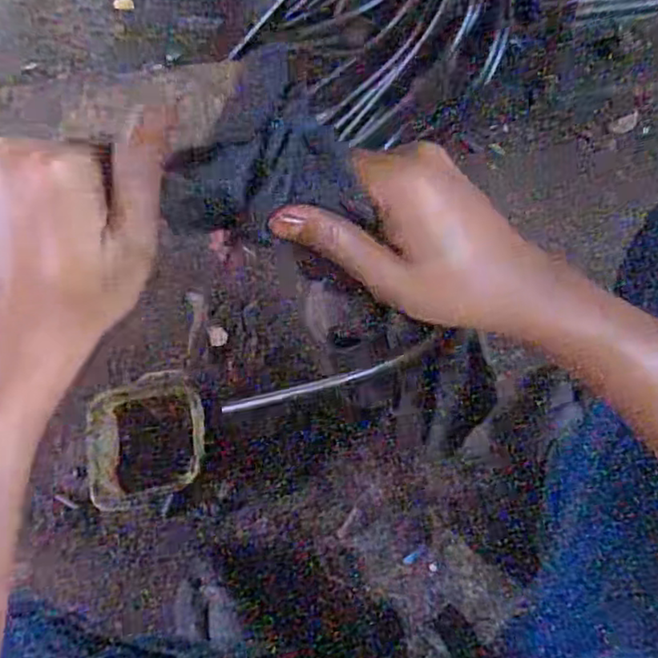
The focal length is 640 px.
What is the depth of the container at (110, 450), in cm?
78.8
